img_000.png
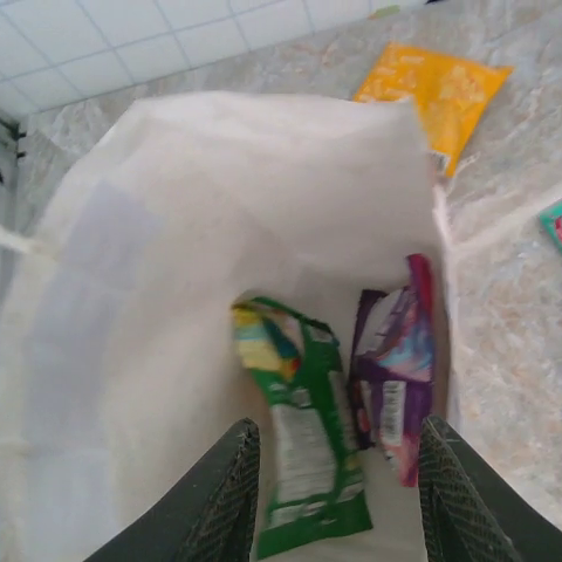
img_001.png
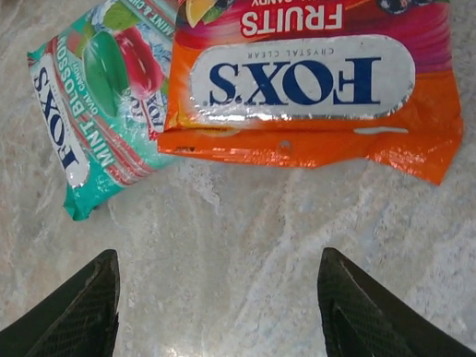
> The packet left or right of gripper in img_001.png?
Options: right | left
right
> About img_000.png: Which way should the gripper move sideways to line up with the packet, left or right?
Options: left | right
right
